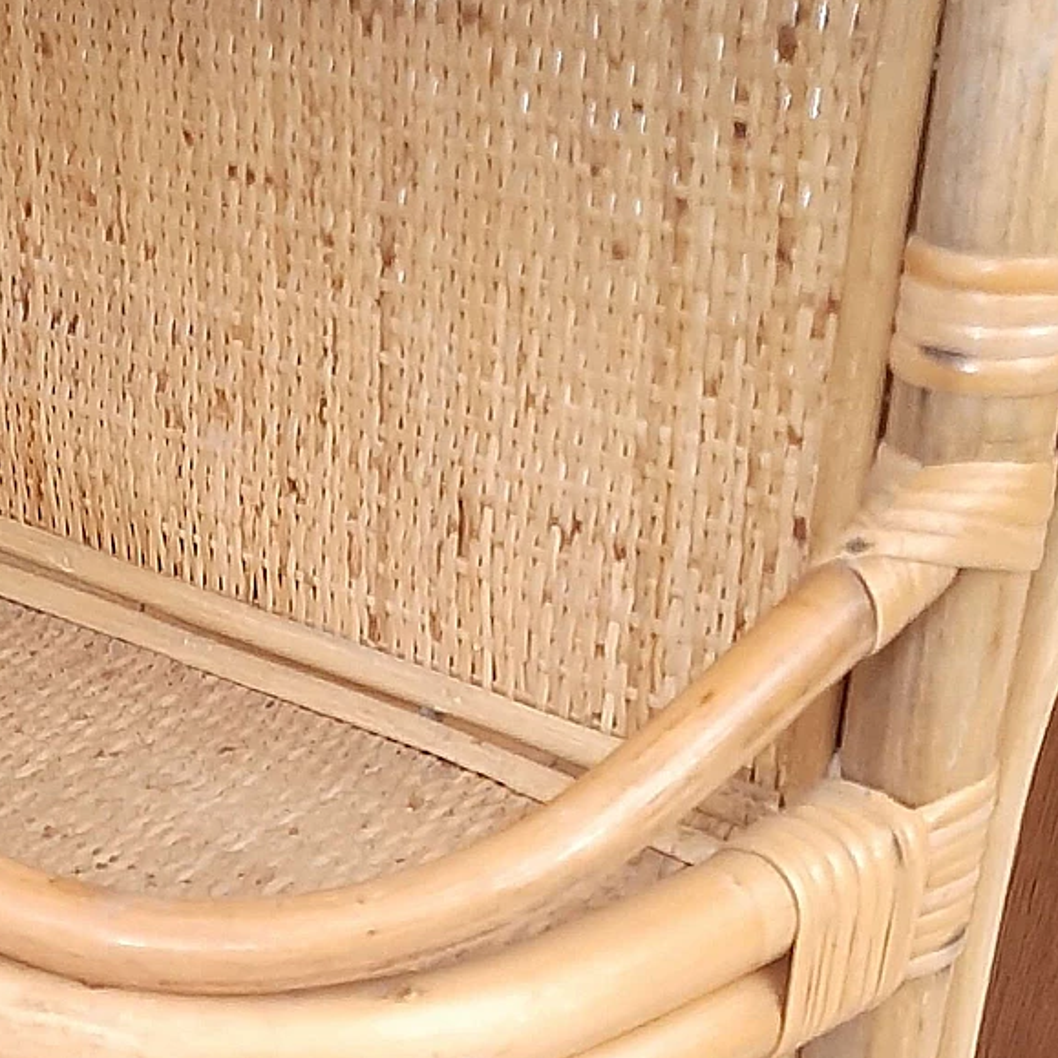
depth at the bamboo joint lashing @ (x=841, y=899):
95 cm
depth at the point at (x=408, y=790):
107 cm
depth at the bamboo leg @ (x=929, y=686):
95 cm
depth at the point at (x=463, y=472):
105 cm
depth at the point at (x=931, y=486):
92 cm
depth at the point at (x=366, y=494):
108 cm
